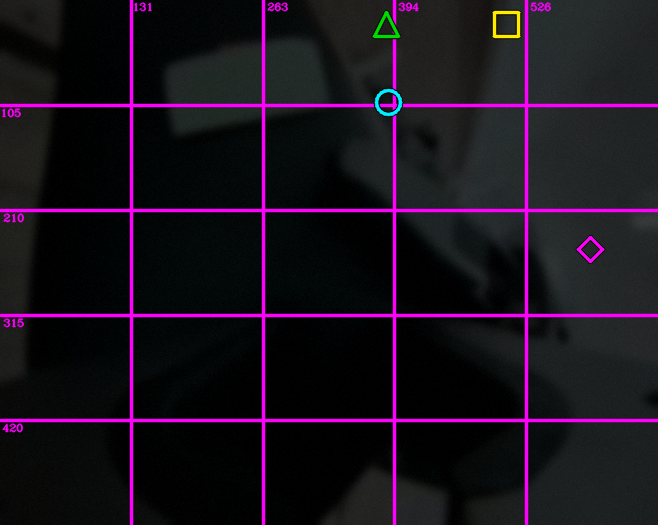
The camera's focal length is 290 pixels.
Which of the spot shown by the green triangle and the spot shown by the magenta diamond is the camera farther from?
spot shown by the magenta diamond
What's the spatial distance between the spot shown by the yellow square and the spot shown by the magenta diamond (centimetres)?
324.2
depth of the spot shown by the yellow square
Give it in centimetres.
81.1
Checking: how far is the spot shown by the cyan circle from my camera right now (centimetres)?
97.6
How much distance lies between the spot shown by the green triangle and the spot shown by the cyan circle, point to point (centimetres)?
29.9
